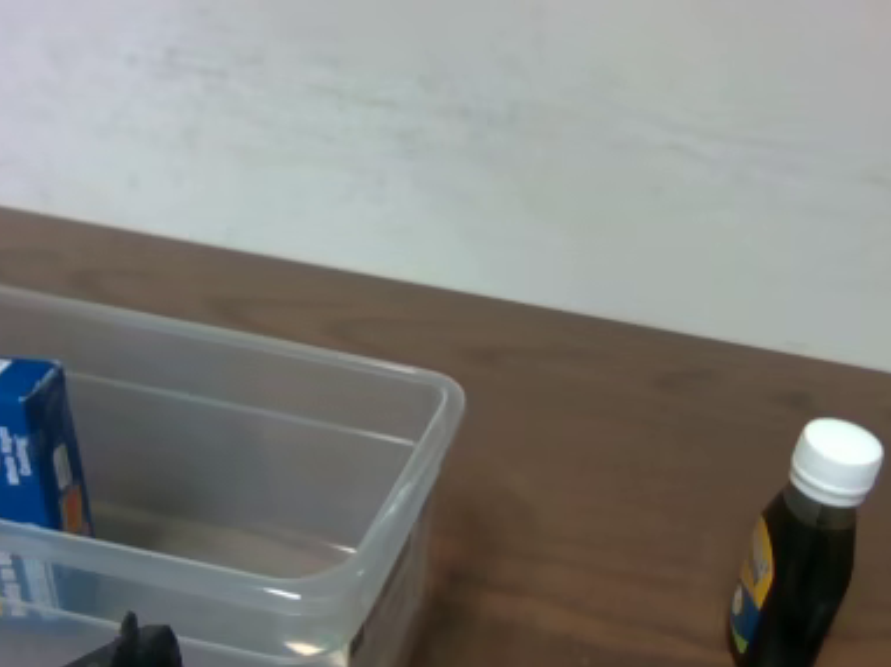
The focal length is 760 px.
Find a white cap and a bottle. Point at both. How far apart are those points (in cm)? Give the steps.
White cap: at (838, 453), depth ≈ 27.1 cm
Bottle: at (798, 567), depth ≈ 28.8 cm
Difference in the image plane ≈ 4.5 cm
Depth difference = 28.8 - 27.1 = 1.7 cm
Straight-line distance = sqrt(difference in the image plane^2 + depth difference^2) = sqrt(4.5^2 + 1.7^2) = 4.8 cm
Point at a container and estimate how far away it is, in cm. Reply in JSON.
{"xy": [264, 444], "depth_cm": 32.8}
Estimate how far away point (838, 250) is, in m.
0.556
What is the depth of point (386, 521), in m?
0.231
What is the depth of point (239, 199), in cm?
60.6
